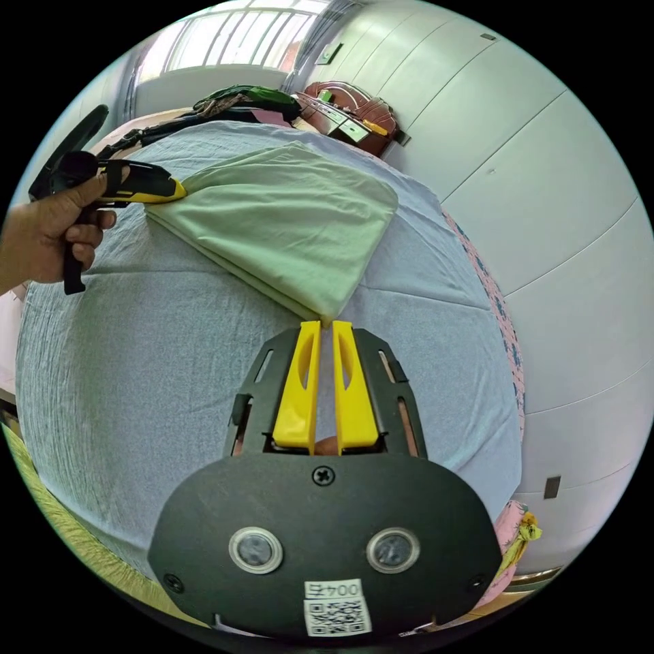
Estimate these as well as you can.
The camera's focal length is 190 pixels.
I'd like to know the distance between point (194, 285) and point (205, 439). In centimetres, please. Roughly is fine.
I get 14 cm.
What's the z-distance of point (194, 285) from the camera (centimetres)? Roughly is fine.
About 16 cm from the camera.
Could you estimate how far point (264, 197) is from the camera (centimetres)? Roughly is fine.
It's 21 cm away.
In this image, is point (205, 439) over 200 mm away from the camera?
no
